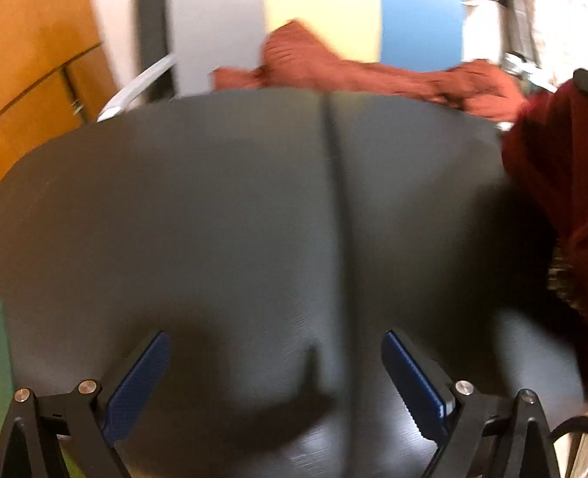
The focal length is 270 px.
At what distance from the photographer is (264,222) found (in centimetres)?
22.7

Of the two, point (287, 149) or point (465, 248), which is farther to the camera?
point (287, 149)

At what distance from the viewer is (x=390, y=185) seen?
0.843 feet

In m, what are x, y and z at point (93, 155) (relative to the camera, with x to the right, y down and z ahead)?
(-0.303, -0.135, 0.311)

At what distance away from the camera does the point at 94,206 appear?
241 mm

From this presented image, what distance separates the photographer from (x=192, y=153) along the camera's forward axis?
0.945 feet

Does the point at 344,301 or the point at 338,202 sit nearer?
the point at 344,301

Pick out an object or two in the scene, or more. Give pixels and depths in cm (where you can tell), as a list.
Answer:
- leopard-print cloth (564, 283)
- rust-brown quilted jacket (369, 70): 54.0 cm
- black table (238, 218): 23.0 cm

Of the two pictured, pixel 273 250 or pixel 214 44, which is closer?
pixel 273 250

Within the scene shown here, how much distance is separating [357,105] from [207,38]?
75.7 cm

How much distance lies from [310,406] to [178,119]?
15.32 inches

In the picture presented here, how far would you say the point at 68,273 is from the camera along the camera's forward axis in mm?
187

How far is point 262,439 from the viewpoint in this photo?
0.418 feet

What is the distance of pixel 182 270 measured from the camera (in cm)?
19.8

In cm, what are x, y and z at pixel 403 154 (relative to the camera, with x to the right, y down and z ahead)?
(13.2, -10.2, 29.0)

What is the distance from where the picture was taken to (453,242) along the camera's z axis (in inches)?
8.51

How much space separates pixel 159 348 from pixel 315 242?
14.7cm

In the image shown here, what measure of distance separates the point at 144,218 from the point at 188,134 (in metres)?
0.15
